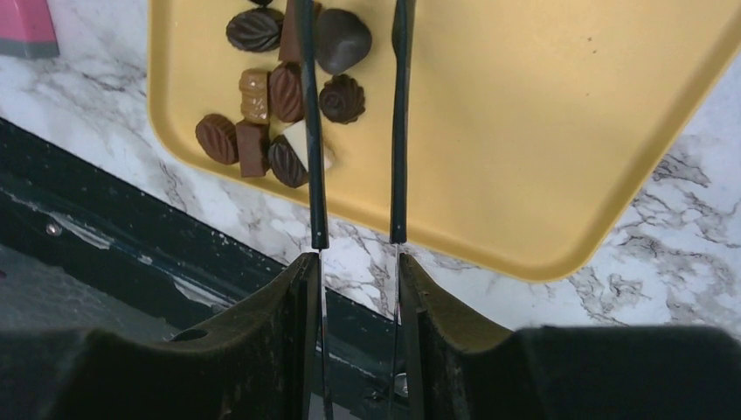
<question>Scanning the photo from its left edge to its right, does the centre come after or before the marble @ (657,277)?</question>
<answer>before</answer>
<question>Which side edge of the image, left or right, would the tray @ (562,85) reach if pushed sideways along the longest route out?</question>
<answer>left</answer>
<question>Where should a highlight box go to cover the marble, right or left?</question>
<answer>right</answer>
